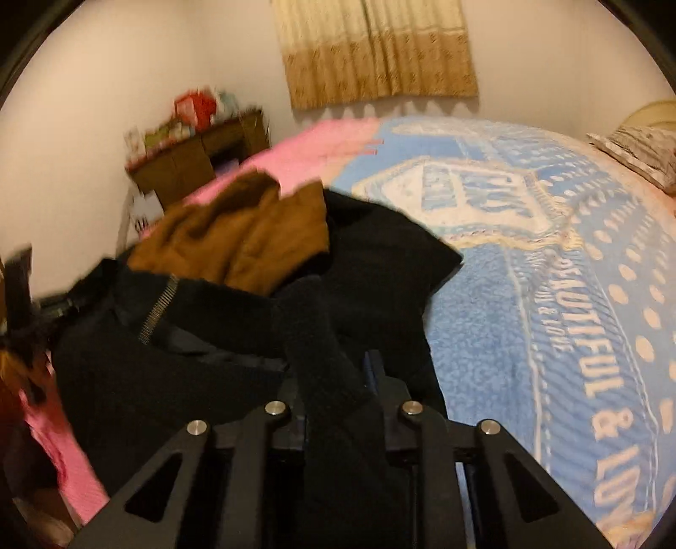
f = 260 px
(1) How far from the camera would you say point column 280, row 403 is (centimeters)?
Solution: Point column 280, row 403 sits about 7.6 centimeters away.
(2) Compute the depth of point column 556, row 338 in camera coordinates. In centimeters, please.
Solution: 12.2 centimeters.
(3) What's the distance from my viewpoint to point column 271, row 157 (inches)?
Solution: 26.2 inches from the camera.
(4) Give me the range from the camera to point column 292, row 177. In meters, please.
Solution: Point column 292, row 177 sits about 0.468 meters away.
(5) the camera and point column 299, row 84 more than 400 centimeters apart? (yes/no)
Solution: No
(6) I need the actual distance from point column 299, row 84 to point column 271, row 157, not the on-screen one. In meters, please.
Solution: They're about 1.478 meters apart.
